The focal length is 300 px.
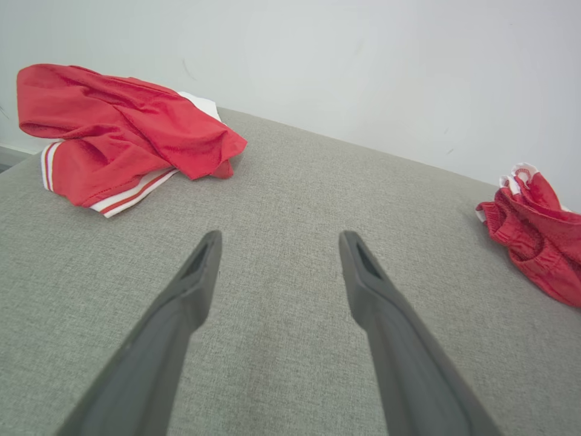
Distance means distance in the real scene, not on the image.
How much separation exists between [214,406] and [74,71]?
306mm

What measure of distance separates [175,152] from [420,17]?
0.483m

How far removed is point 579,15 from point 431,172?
1.271ft

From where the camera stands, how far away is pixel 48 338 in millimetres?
166

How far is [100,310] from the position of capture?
180 millimetres

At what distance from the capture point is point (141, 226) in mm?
227

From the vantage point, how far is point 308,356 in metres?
0.189

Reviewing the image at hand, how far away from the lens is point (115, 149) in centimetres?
23.7

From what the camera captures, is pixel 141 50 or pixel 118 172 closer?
pixel 118 172

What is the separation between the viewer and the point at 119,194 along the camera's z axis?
22.4 cm

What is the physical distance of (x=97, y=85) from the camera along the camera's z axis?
0.887 feet

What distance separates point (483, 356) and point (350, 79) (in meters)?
0.496

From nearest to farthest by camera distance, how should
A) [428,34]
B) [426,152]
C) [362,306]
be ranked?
[362,306] → [428,34] → [426,152]

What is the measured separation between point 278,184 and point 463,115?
1.565 ft

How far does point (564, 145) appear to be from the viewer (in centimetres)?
60.2

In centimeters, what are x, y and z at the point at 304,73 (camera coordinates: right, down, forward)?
(2.7, -27.3, 55.4)

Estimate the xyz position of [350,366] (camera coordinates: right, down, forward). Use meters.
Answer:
(0.037, 0.093, 0.190)

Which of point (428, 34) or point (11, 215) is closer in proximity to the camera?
point (11, 215)

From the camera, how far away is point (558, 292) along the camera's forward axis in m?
0.270

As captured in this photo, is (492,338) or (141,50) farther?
(141,50)

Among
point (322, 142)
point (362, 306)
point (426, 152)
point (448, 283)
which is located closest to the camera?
point (362, 306)

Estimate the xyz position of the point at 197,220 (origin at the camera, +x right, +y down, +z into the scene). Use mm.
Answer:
(-77, 2, 243)

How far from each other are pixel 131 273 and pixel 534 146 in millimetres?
753
